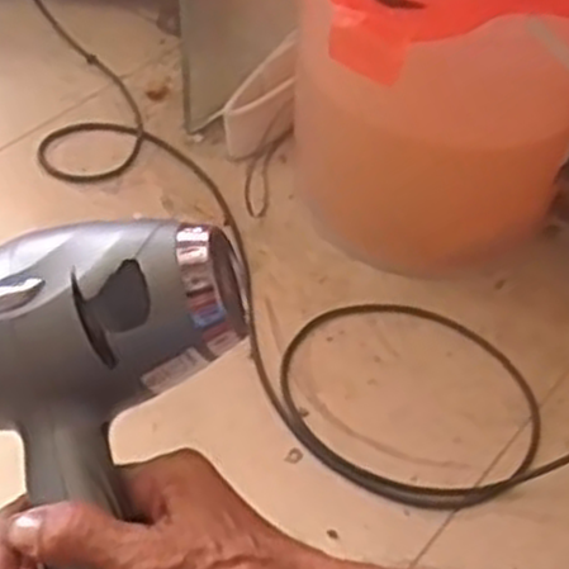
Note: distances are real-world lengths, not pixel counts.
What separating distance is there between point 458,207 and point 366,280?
0.110 m

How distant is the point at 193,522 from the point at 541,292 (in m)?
0.573

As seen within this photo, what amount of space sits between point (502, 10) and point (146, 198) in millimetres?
406

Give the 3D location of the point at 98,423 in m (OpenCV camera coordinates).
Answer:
(-0.076, 0.057, 0.404)

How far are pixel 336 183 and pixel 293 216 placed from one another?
0.072 m

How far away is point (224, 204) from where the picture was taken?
923mm

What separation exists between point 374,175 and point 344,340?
0.146m

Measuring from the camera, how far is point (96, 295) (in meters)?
0.391

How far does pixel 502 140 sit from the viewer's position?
0.773 metres

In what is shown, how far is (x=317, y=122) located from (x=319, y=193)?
0.260 feet

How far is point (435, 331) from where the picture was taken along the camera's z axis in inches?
33.37

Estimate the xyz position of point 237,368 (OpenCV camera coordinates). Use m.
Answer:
(-0.038, 0.069, 0.807)

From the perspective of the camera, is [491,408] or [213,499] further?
[491,408]

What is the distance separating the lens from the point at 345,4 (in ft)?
2.201

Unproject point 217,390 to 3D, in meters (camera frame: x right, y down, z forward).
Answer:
(-0.053, 0.086, 0.789)

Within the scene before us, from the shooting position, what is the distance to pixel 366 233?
86.8 centimetres

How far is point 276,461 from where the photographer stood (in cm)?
75.8

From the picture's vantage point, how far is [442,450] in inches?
30.54

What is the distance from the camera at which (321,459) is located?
2.486 ft
